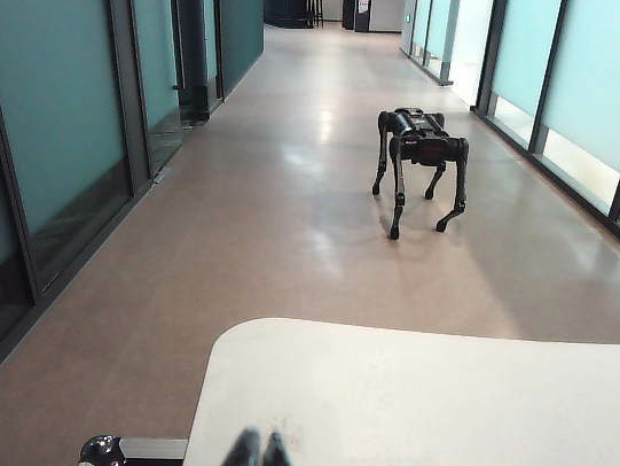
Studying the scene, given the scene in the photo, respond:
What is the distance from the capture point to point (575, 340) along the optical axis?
5.235 feet

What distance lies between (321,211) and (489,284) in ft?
2.753

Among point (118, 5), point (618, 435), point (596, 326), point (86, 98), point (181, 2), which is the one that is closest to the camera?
point (618, 435)

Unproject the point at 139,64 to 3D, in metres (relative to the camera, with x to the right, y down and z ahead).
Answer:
(-0.736, -0.723, 2.273)

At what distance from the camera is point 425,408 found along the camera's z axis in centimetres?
33.6

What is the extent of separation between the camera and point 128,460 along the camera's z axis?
57.9cm

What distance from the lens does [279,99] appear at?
14.356ft

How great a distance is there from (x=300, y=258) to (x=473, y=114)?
2.667m

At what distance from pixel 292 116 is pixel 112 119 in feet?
6.568

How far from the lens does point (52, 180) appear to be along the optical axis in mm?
1672

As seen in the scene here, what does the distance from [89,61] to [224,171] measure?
1044 mm

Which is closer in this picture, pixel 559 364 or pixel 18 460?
pixel 559 364

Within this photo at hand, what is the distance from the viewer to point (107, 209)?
2.100 metres

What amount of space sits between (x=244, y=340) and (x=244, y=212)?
198.3cm

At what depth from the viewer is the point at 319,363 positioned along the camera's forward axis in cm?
37.2

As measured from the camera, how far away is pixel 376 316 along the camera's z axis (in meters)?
1.673

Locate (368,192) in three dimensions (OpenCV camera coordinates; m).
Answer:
(0.296, -0.206, 2.631)

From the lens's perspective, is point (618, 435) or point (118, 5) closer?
point (618, 435)

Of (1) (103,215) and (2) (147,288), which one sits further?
(1) (103,215)

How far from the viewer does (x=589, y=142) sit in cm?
248.9

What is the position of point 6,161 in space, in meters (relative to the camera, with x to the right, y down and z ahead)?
(-0.803, -0.189, 1.392)

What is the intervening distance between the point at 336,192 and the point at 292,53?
151.85 inches

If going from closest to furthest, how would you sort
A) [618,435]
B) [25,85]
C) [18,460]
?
[618,435] → [18,460] → [25,85]
